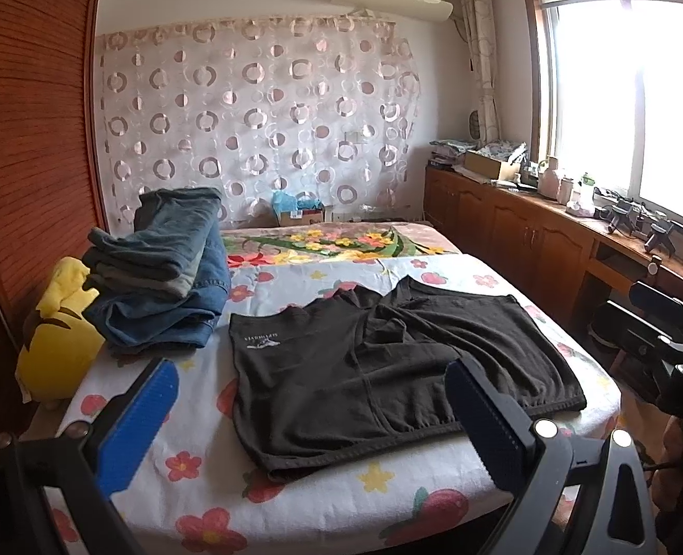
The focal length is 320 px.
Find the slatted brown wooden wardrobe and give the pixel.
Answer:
[4, 159]

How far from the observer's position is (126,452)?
0.061 meters

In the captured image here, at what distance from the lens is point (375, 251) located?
4.580 ft

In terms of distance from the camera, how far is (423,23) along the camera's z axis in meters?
1.815

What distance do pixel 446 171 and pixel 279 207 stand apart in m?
1.225

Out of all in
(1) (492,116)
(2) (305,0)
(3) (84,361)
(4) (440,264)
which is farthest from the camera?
(1) (492,116)

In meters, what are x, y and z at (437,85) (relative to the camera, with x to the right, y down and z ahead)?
(0.790, -1.490, 2.082)

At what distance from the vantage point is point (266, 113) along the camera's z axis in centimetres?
188.7

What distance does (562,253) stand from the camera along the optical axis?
50.07 inches

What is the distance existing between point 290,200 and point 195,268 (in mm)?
1747

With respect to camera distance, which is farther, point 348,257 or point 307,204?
point 307,204

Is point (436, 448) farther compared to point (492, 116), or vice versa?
point (492, 116)

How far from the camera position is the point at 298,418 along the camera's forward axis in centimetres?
28.2

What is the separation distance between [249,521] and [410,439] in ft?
0.517

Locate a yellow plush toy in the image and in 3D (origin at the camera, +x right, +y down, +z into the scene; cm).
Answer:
(56,340), at (-52.7, 12.4, 40.7)

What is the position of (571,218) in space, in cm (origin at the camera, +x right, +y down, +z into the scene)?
(109.0, -26.3, 118.9)

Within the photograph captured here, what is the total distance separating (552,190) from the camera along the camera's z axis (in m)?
1.488

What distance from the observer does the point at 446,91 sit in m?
2.120

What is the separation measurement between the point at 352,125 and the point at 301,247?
117.4 cm
